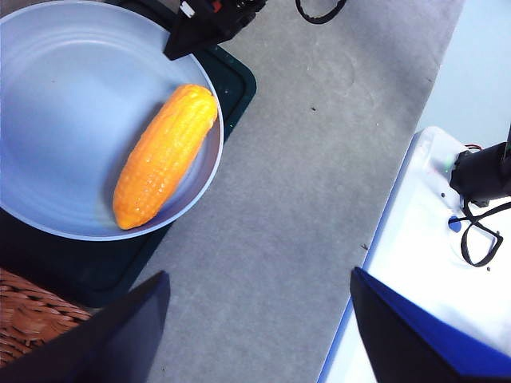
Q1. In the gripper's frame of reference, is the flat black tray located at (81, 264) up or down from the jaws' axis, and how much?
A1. 0.087 m down

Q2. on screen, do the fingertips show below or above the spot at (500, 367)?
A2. above

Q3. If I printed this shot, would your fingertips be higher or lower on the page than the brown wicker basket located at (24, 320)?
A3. higher

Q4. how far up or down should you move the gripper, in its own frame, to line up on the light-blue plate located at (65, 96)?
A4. 0.038 m up

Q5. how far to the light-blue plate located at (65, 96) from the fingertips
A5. 0.283 m

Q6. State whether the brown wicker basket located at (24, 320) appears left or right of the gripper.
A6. left

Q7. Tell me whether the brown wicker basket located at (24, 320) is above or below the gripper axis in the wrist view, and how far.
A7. 0.095 m down

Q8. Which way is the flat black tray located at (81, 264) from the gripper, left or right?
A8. left

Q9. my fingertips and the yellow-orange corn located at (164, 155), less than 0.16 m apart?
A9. nope

